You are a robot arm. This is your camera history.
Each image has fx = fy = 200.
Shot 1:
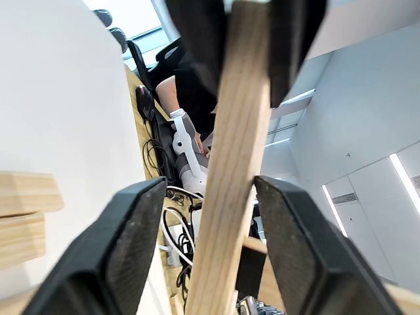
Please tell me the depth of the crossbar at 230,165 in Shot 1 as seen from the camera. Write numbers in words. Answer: ninety-five millimetres
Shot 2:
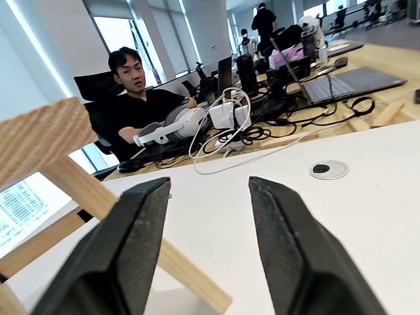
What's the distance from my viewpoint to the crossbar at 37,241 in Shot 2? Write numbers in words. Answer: one hundred forty-one millimetres
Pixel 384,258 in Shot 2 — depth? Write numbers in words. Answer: one hundred ninety millimetres
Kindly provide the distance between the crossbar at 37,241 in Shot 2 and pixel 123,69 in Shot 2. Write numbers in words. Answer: one thousand one hundred nineteen millimetres
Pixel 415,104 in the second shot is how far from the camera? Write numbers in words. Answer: three hundred ninety-seven millimetres
